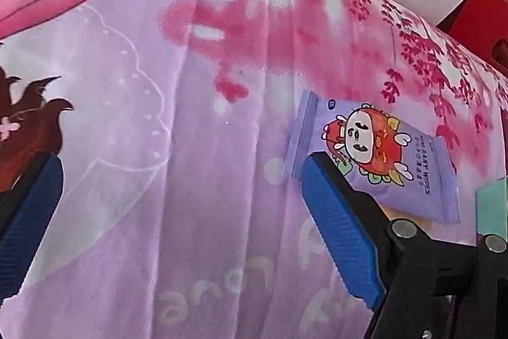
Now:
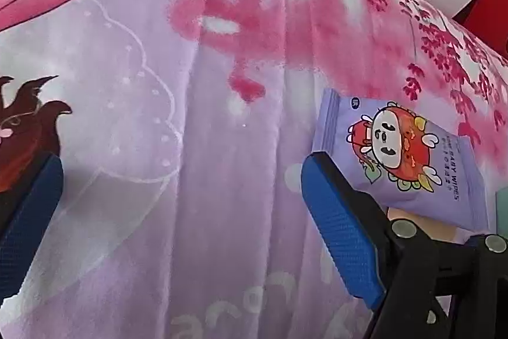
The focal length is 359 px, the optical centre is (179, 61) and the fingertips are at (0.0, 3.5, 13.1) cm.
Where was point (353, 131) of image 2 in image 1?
[328, 129]
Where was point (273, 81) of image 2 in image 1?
[255, 84]
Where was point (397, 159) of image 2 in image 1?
[368, 155]
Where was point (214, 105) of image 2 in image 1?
[200, 104]
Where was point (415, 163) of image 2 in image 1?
[386, 159]
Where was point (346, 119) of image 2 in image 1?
[323, 119]
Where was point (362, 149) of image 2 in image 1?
[335, 146]
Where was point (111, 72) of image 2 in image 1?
[108, 73]
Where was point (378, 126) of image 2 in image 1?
[352, 125]
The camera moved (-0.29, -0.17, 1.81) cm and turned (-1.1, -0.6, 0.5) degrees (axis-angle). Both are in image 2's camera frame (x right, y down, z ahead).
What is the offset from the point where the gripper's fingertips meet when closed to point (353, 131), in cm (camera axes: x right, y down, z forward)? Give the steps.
Match in image 1: (328, 129)
Lens distortion: too large to triangulate
Estimated depth ≈ 14.8 cm
Right of the camera ≈ 8.0 cm
Down from the camera ≈ 3.2 cm
From the fingertips = (right, down, depth) - fingertips = (8.0, 3.2, 14.8) - (0.0, 3.5, 13.1) = (8.0, -0.3, 1.7) cm
Between the fingers? no
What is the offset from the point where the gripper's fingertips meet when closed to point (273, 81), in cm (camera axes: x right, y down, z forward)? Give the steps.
Match in image 1: (255, 84)
Lens distortion: small
Without the rotation = (255, 84) rotated by (1.1, 0.6, -0.5) degrees = (259, 76)
Shift in x = 259 - 273 = -14 px
Pixels from centre = 259 - 179 = 80 px
Depth = (focal length * move right - pixels from centre * move ahead) / shift = (359 * (-0.29) - 80 * 1.81) / (-14) = (-104.11 - 144.8) / (-14) = -248.91 / (-14) = 17.8 cm
Right of the camera = (x - centre x) * depth / focal length = (273 - 179) * 17.8 / 359 = 4.7 cm
Down from the camera = (y - centre y) * depth / focal length = (81 - 61) * 17.8 / 359 = 1.0 cm
From the fingertips = (right, down, depth) - fingertips = (4.7, 1.0, 17.8) - (0.0, 3.5, 13.1) = (4.7, -2.5, 4.7) cm
Between the fingers? no
